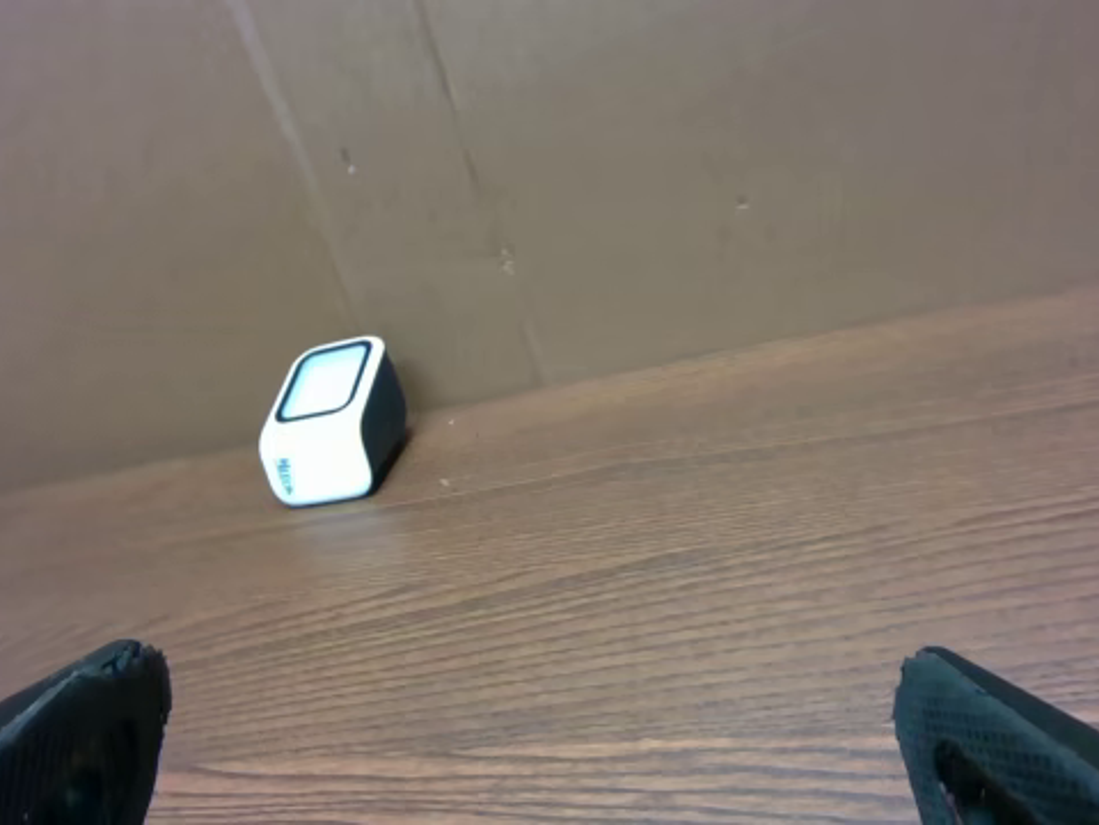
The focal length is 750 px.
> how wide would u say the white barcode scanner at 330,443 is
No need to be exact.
12 cm
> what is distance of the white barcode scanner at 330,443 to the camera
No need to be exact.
56 cm
